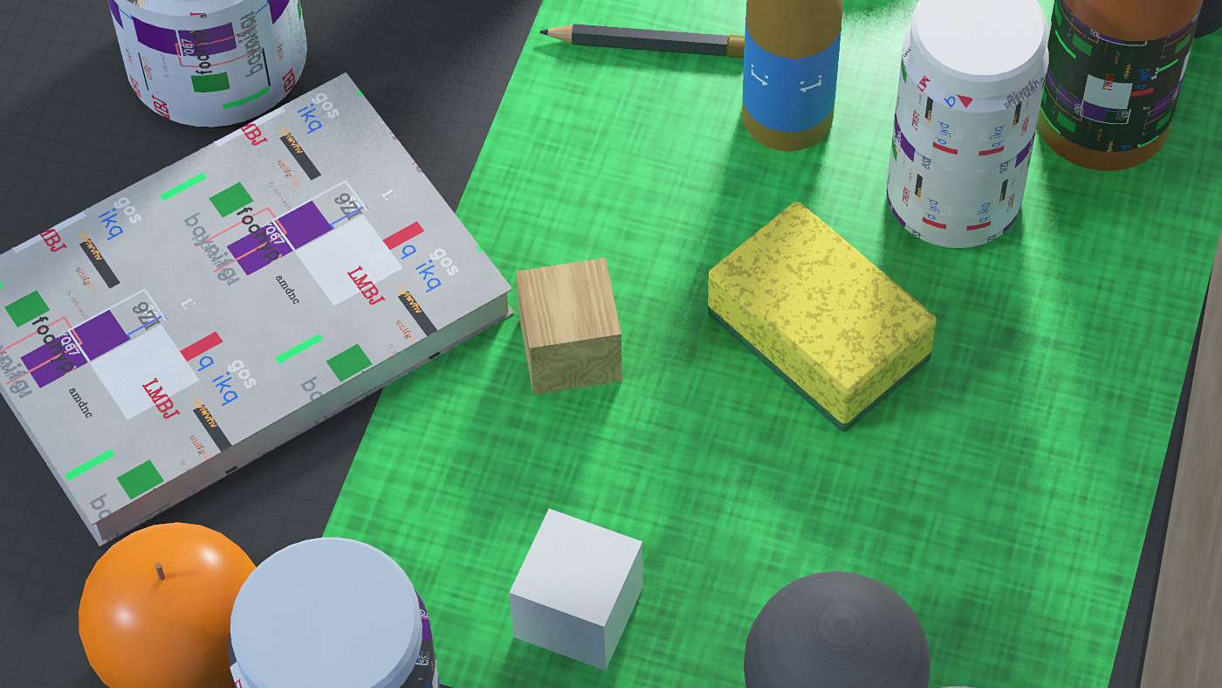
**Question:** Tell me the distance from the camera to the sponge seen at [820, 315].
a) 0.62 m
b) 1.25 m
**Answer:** b

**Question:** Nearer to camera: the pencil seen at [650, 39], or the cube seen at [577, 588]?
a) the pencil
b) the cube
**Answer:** b

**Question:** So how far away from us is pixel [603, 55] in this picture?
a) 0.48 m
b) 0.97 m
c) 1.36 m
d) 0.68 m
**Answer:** c

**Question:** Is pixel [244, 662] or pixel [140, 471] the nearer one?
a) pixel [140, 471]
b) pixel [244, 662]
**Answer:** b

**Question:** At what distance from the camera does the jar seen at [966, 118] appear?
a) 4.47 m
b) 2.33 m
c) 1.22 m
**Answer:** c

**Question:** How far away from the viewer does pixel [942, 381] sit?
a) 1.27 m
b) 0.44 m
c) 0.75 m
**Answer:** a

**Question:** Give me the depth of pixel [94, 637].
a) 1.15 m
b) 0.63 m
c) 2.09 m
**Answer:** a

